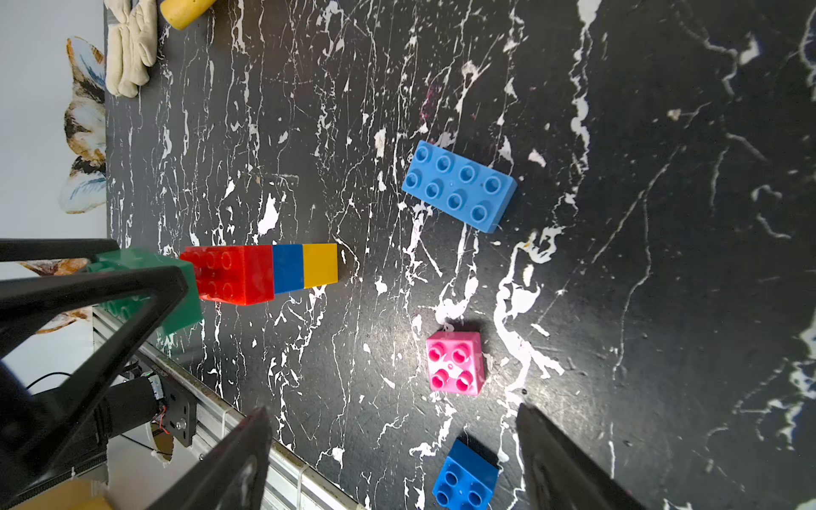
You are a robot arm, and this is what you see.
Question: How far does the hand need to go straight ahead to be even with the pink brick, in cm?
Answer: around 7 cm

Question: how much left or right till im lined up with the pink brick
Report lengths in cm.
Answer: 3 cm to the right

